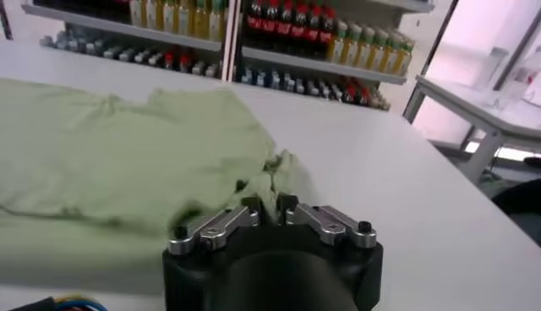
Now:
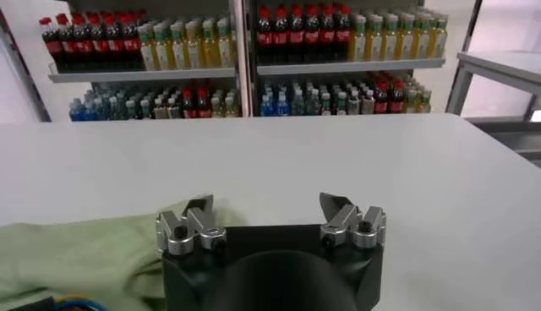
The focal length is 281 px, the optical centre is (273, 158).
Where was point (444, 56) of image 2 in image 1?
[406, 75]
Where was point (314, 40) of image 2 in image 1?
[299, 34]
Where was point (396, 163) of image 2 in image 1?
[347, 137]
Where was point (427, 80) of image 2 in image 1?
[389, 94]
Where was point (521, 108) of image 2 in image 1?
[459, 137]
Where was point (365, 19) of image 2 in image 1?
[347, 26]
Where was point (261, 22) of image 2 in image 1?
[254, 6]
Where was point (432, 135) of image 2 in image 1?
[379, 125]
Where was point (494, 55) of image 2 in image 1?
[443, 83]
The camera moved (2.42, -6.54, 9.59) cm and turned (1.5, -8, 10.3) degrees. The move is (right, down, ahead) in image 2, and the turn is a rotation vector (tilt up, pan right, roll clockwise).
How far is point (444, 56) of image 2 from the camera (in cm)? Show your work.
Same point in image 1: (406, 75)
Lens distortion: small
With the camera's turn undone = (406, 75) rotated by (-1.5, 8, -10.3) degrees = (438, 49)
Disparity in y = 49 − 56 = -7 px, too small to triangulate
Depth ≈ 130.3 cm
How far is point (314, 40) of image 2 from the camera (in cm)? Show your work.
Same point in image 1: (299, 34)
Lens distortion: small
With the camera's turn undone = (299, 34) rotated by (-1.5, 8, -10.3) degrees = (316, 34)
Disparity in y = 34 − 40 = -6 px, too small to triangulate
Depth ≈ 127.6 cm
